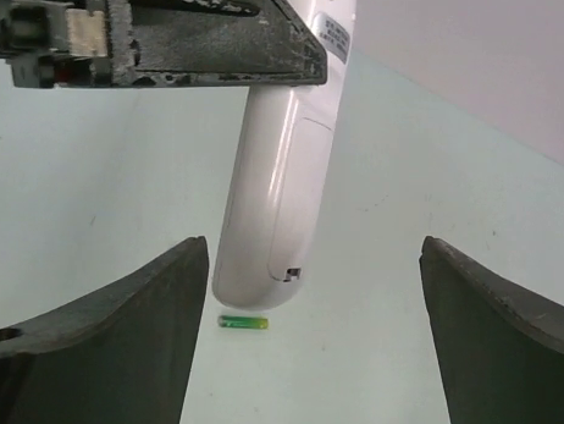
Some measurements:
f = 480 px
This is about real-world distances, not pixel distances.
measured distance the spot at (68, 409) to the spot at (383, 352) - 45 centimetres
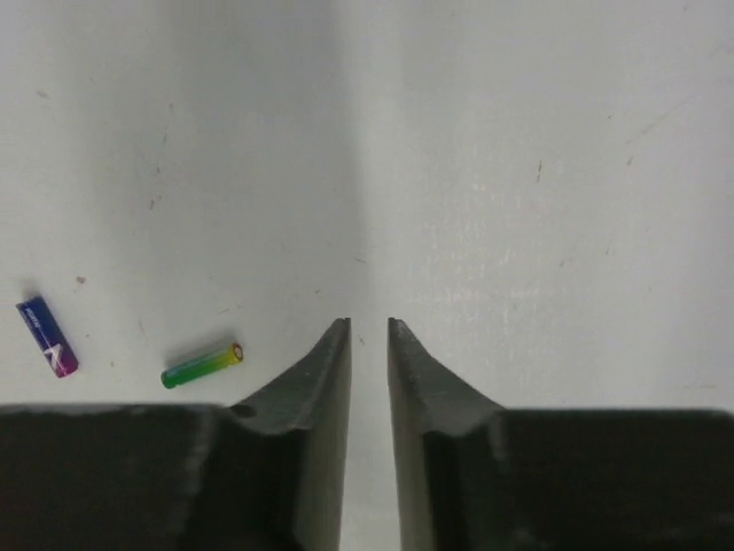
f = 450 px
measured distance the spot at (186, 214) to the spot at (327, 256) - 7 centimetres
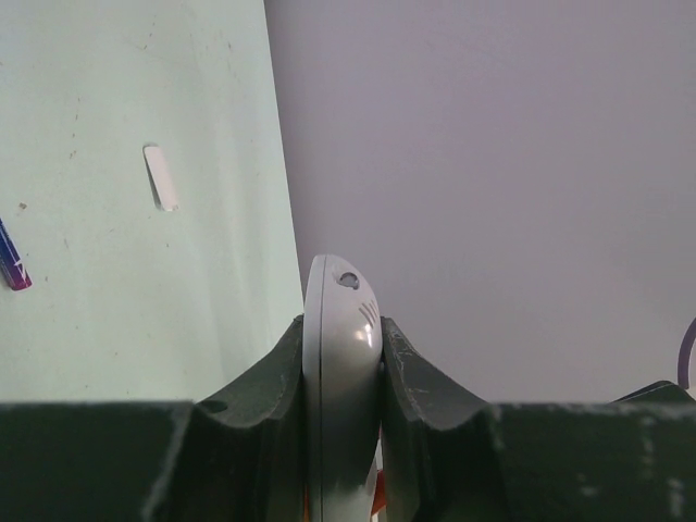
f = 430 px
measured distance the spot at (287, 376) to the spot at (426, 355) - 78 centimetres
